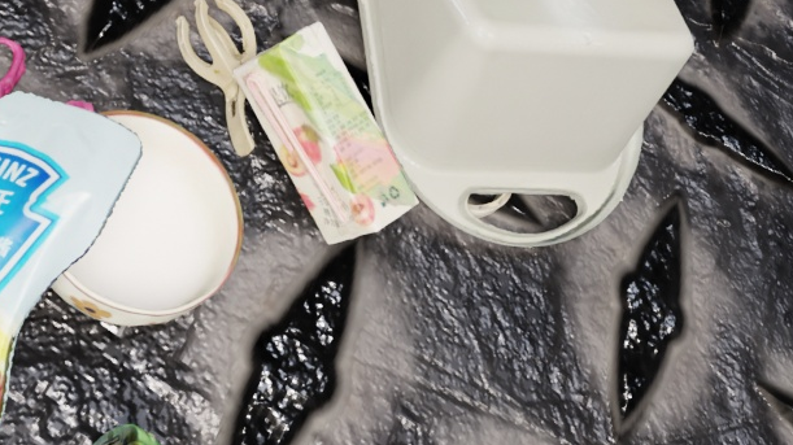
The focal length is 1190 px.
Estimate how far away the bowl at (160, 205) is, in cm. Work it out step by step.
Edges: (167, 119), (104, 323)
Physical size ≈ 11.2 cm
Apparent size = √((167 − 104)² + (323 − 119)²) = 214 px
Depth = focal length × physical size ÷ apparent size = 1190 × 11.2 ÷ 214 = 62.3 cm
